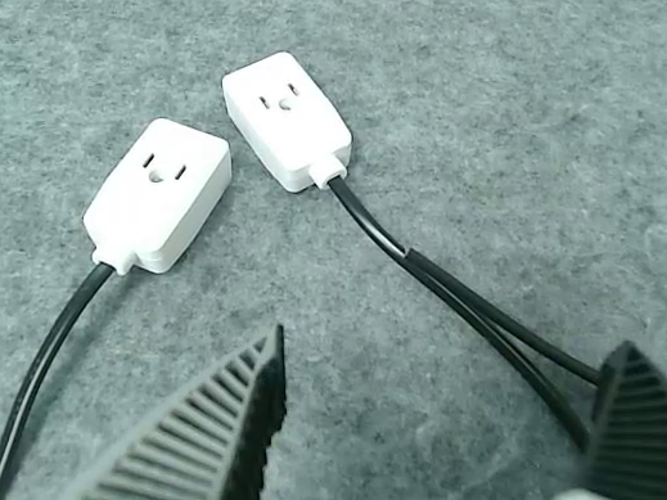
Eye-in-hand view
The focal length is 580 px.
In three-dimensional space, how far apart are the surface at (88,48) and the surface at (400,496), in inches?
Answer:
roughly 8.0 inches
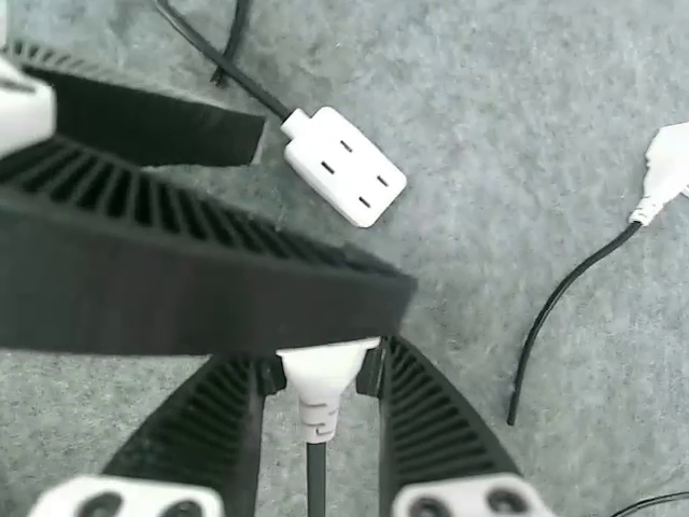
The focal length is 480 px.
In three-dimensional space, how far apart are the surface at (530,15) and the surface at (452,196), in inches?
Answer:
roughly 3.9 inches
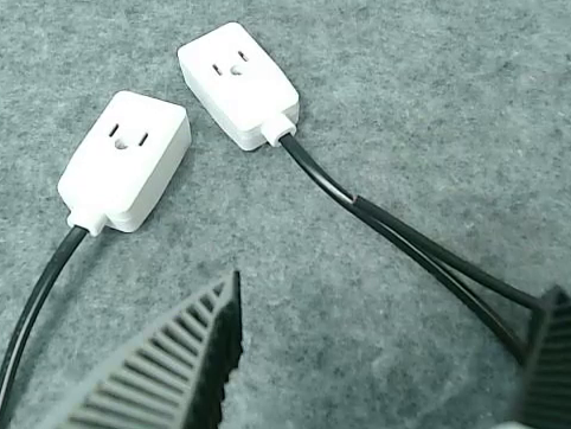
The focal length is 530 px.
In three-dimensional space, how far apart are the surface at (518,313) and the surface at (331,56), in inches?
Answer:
roughly 5.0 inches
